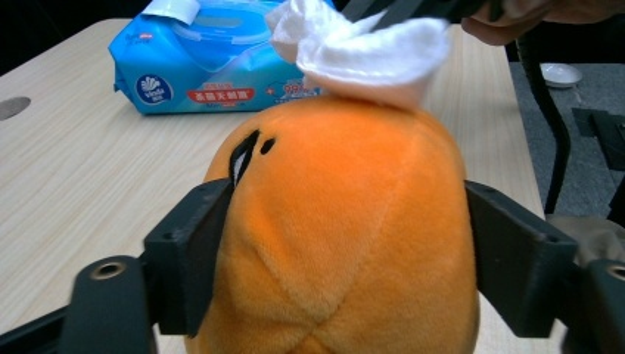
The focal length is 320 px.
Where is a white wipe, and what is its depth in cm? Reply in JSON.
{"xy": [364, 49], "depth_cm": 8.6}
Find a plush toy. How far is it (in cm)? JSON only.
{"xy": [339, 227], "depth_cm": 6.4}
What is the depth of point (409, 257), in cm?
6.3
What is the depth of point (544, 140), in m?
1.09
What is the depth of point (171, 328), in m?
0.07
